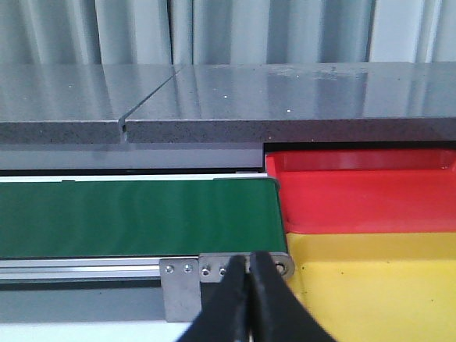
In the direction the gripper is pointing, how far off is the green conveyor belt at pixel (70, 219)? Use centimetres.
about 24.7 centimetres
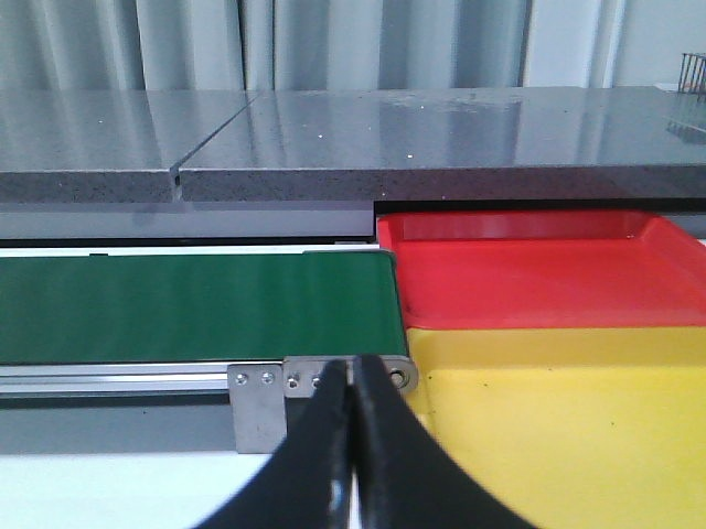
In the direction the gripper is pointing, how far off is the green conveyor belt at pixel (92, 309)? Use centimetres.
about 24.6 centimetres
